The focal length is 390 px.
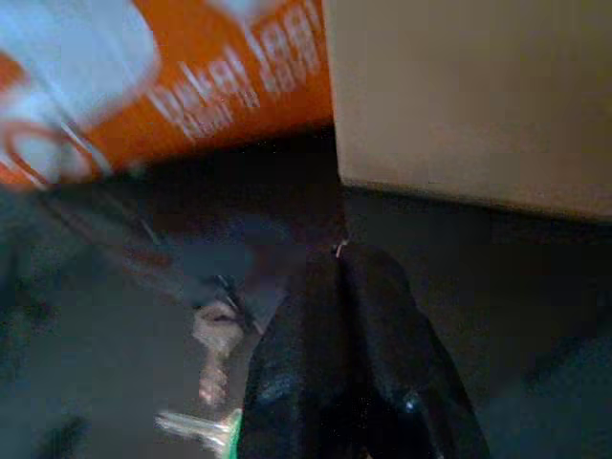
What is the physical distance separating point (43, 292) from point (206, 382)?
0.352ft

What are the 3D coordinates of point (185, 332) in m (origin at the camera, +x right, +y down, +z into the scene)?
(-0.050, 0.046, 0.163)

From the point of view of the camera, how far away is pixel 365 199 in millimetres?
187

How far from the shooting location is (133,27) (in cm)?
17.0

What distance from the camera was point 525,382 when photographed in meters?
0.13

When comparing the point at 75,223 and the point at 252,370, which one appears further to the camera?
the point at 75,223

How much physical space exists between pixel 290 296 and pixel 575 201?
0.481ft

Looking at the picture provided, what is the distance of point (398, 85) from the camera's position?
145mm

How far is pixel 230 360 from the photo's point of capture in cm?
15.1

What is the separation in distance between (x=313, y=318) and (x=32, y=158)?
0.24 meters

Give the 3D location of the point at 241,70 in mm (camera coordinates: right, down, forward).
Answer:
(-31, -76, 188)

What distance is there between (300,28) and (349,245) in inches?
4.93

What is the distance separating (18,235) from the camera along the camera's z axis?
0.23 metres

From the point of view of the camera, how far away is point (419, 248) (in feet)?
0.55

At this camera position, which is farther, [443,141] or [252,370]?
[443,141]

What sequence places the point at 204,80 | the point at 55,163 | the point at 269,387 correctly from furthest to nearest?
the point at 55,163
the point at 204,80
the point at 269,387

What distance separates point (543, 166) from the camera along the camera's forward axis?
0.15 m

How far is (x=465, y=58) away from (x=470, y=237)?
0.240 feet

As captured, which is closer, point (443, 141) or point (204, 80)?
point (443, 141)

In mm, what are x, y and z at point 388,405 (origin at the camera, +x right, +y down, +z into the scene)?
(13, 27, 57)

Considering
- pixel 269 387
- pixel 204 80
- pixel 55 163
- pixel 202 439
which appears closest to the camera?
pixel 269 387

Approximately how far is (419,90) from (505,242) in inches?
2.88

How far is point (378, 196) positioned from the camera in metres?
0.19
